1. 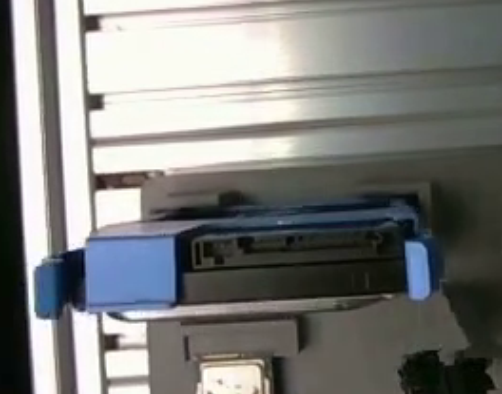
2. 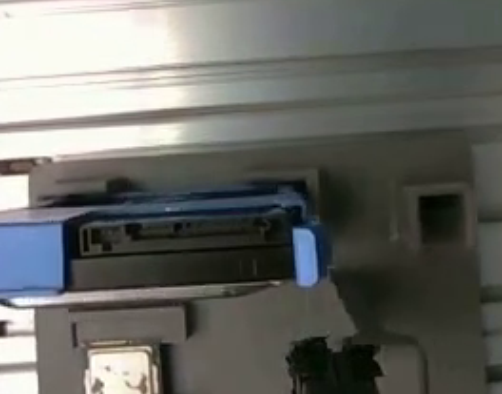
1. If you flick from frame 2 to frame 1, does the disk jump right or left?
right
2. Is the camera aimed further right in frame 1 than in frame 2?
no
